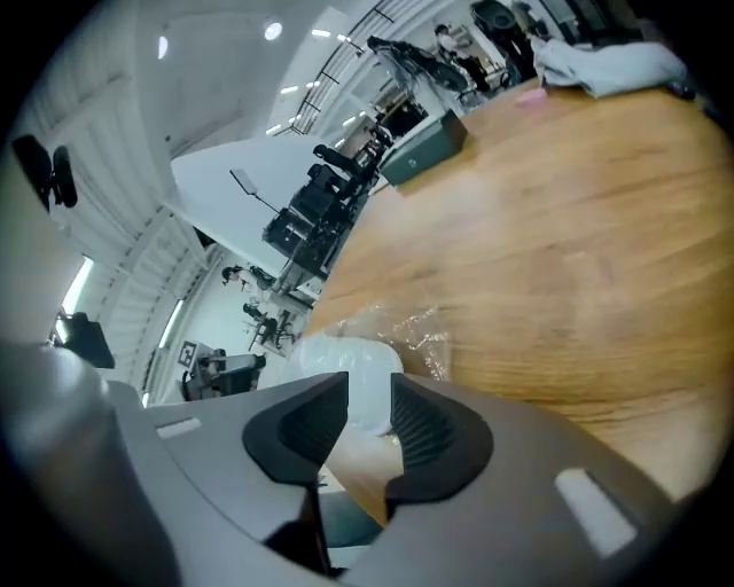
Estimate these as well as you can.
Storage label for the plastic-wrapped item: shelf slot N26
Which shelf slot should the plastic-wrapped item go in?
Slot N26
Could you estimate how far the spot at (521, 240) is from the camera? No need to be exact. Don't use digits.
thirteen centimetres
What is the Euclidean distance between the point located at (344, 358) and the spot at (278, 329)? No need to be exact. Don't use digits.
three hundred ninety-eight centimetres
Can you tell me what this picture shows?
A gripper reaches toward a pale item in clear plastic at the edge of a wooden table, with a green box, a light grey cloth and a busy workspace beyond.
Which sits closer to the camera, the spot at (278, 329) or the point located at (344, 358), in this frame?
the point located at (344, 358)
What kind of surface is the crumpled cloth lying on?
A wooden tabletop
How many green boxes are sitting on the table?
One
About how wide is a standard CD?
A standard CD is about 12 centimetres across.
